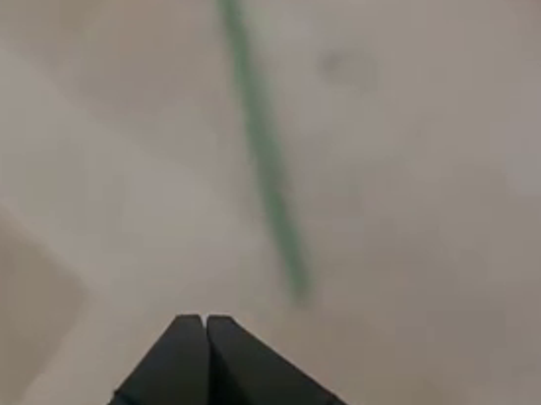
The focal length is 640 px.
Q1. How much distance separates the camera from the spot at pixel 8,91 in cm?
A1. 20.1

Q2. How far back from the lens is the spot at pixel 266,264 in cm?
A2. 19.2

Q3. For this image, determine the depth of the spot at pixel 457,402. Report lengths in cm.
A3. 18.7

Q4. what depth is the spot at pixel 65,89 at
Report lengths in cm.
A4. 20.0

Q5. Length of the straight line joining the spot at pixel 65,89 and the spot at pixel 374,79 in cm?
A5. 9.6

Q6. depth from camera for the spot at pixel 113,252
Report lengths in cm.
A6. 19.4

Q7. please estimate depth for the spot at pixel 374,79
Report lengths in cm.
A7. 19.7

